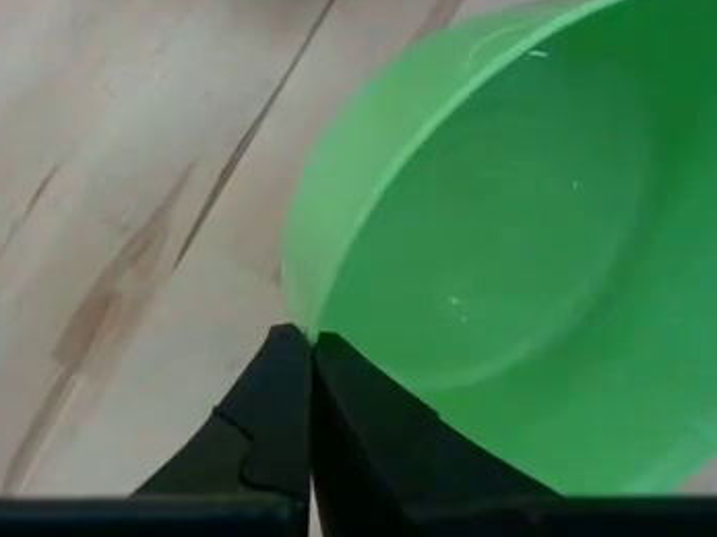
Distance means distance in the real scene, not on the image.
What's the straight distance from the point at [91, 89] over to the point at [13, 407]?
Approximately 4.7 inches.
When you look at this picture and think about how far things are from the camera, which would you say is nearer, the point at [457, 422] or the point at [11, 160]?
The point at [457, 422].
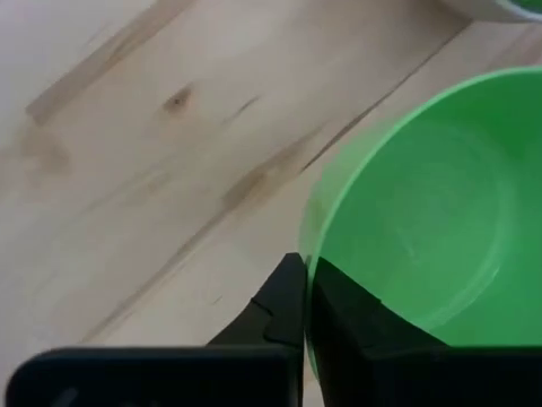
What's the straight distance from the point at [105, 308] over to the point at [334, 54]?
Approximately 8.6 inches.
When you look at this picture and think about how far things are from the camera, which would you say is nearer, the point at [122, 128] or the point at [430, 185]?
The point at [430, 185].
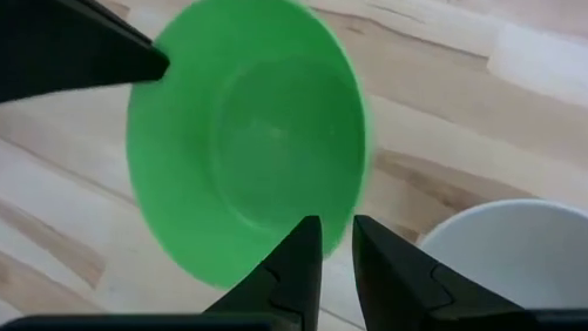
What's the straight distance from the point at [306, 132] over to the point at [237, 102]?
Approximately 1.6 inches.
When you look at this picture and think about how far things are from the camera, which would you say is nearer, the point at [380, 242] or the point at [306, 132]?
The point at [380, 242].
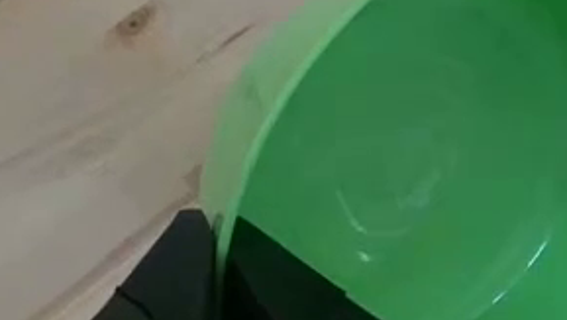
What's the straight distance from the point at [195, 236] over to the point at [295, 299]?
Approximately 1.0 inches.
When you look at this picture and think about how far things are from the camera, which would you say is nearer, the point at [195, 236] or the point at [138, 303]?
The point at [138, 303].
